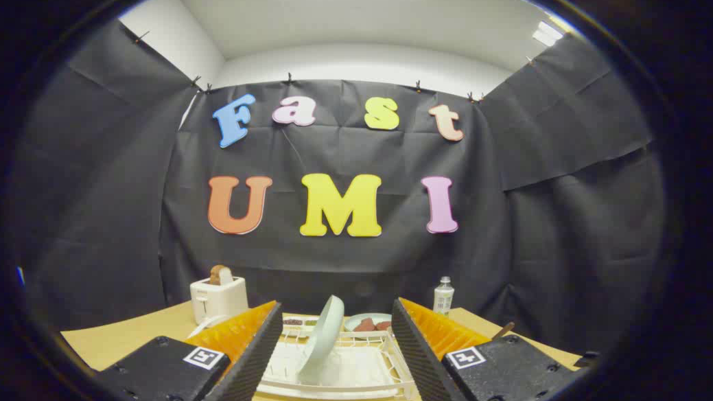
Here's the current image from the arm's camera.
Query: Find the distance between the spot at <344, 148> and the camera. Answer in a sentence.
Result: Measured from the camera, the spot at <344, 148> is 1.030 meters away.
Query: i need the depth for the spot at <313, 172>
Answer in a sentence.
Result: Seen from the camera, the spot at <313, 172> lies at a depth of 0.978 meters.
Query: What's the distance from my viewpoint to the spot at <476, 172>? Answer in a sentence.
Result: The spot at <476, 172> lies at roughly 1.043 meters from the camera.
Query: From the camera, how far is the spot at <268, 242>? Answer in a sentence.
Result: The camera is separated from the spot at <268, 242> by 0.864 meters.
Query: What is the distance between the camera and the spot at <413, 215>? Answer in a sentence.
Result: The range from the camera to the spot at <413, 215> is 0.970 meters.
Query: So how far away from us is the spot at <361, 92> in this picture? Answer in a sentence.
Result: Looking through the camera, the spot at <361, 92> is about 1.139 meters away.
